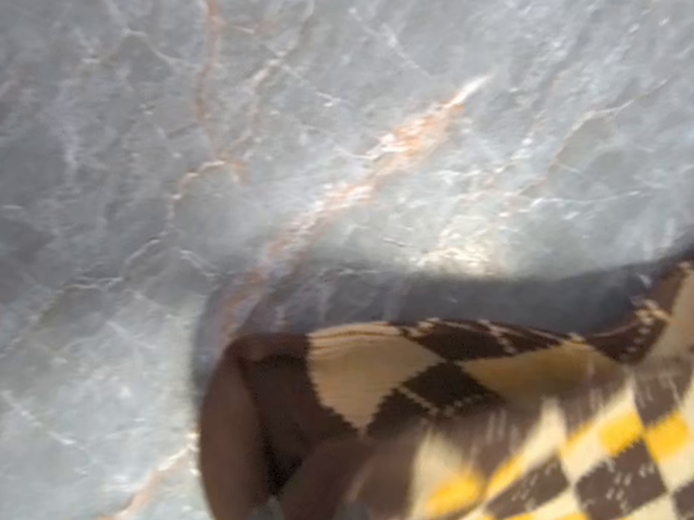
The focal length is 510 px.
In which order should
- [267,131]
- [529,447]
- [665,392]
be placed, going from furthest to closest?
[665,392] > [529,447] > [267,131]

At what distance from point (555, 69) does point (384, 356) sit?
8.7 centimetres

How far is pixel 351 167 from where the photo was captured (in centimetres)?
13.6

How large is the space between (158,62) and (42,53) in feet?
0.081

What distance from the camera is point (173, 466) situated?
5.65 inches

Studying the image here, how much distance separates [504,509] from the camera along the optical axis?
15.2cm

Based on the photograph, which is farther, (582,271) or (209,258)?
(582,271)

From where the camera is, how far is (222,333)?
13.7 centimetres

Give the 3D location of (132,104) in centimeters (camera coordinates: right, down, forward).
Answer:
(-5.0, -3.4, 11.5)

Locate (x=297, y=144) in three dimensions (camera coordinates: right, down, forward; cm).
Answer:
(-1.3, -2.8, 13.0)

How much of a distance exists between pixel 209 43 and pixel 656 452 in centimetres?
17.1

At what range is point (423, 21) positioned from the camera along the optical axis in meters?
0.131

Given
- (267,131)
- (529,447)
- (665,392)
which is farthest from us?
(665,392)

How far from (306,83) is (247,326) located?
62mm

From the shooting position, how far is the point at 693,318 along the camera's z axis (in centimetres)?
17.4

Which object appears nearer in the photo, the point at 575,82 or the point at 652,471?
the point at 575,82

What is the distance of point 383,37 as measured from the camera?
0.129 meters

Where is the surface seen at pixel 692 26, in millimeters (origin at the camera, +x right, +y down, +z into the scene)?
(98, -63, 156)

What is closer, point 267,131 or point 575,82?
point 267,131

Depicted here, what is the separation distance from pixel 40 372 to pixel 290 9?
10.5 centimetres

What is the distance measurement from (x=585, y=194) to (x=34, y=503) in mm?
176

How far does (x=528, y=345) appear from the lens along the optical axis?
0.155 meters

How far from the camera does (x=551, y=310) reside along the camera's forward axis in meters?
0.169
